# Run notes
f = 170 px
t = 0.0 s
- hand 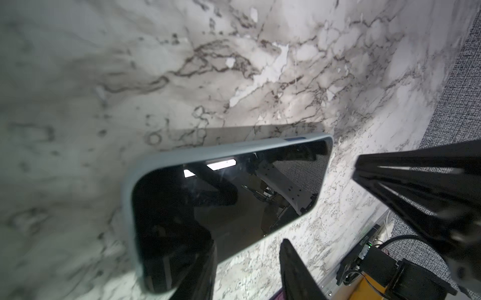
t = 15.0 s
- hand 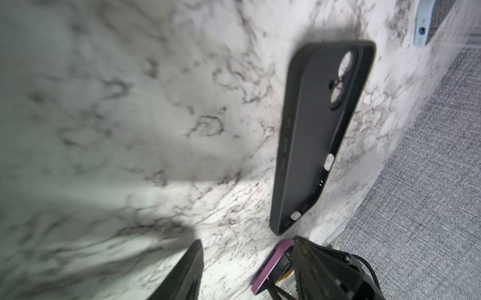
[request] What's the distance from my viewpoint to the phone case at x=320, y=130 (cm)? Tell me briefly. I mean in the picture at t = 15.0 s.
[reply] 13.2 centimetres or so.
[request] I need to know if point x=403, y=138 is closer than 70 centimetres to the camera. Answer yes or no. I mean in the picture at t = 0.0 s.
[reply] yes
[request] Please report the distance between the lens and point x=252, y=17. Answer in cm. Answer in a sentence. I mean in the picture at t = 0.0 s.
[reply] That's 7.9 centimetres.
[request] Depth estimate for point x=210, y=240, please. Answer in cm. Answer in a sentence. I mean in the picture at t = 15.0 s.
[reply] Its depth is about 10.8 centimetres.
